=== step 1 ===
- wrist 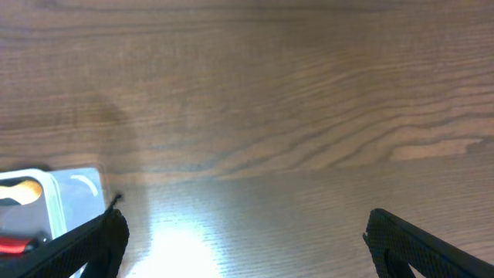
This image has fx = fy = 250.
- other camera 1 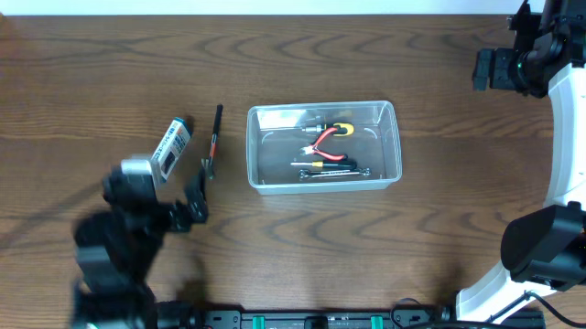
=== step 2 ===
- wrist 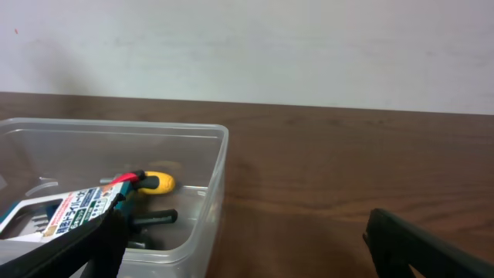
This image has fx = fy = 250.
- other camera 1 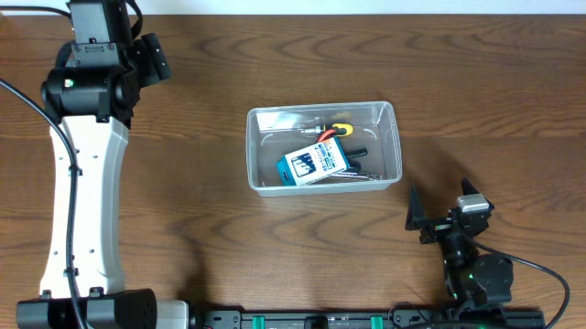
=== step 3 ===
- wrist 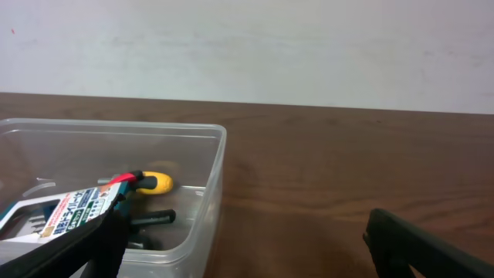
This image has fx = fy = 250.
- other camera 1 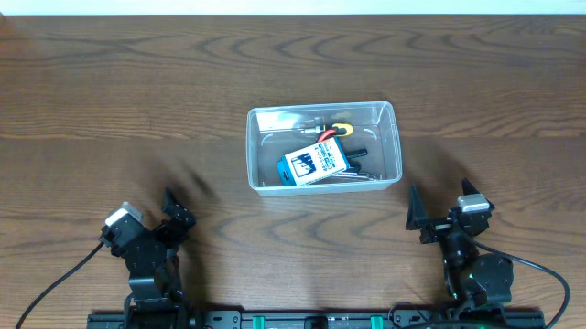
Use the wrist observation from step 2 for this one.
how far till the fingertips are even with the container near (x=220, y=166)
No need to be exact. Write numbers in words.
fourteen centimetres

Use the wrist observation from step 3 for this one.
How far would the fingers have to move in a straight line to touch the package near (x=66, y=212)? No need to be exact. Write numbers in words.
twenty-six centimetres

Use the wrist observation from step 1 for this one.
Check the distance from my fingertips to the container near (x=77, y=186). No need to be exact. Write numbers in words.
thirty-one centimetres

